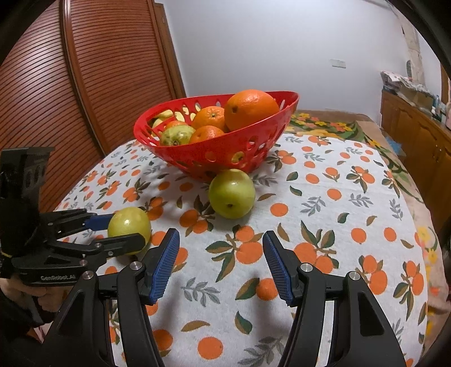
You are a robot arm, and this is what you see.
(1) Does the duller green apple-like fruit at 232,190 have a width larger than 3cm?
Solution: yes
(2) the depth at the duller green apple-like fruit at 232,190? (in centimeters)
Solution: Around 16.6cm.
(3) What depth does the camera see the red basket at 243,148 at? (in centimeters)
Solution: It's about 16.9cm away.
